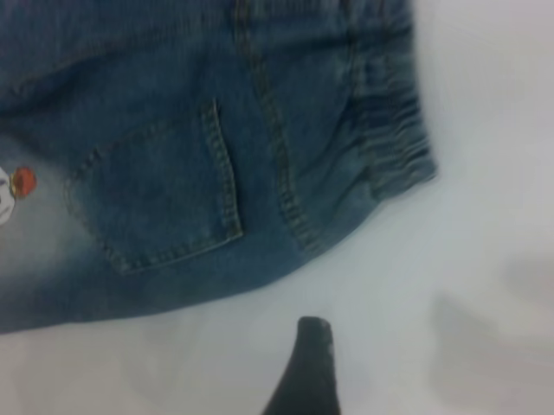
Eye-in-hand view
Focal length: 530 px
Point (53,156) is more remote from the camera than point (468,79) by 82 millimetres.
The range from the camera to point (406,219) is 347 millimetres.
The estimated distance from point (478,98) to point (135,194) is 249 millimetres.
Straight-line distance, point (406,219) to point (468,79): 100 millimetres.
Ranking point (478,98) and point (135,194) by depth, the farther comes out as point (135,194).
